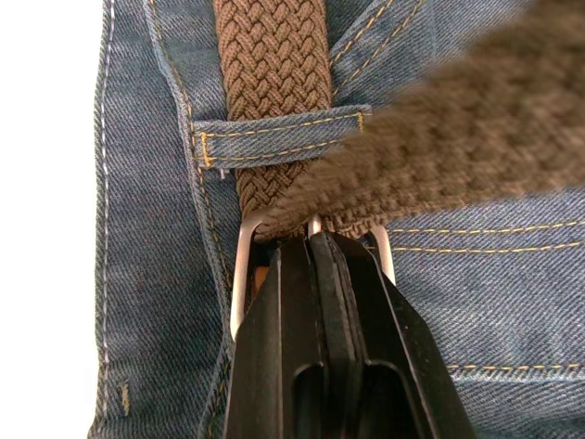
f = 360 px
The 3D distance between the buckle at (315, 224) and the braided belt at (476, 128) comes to 4.5 cm.
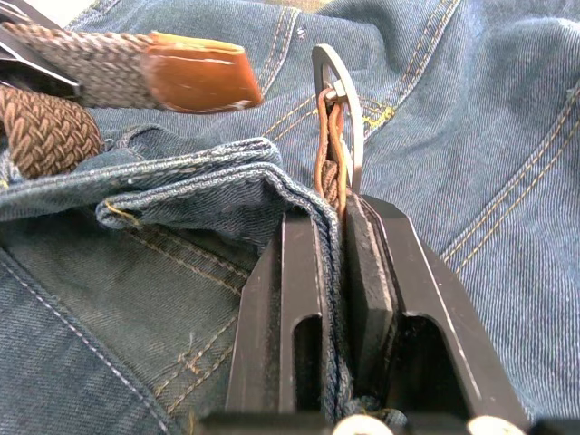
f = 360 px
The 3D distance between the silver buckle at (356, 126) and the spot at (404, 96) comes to 11.1 cm.
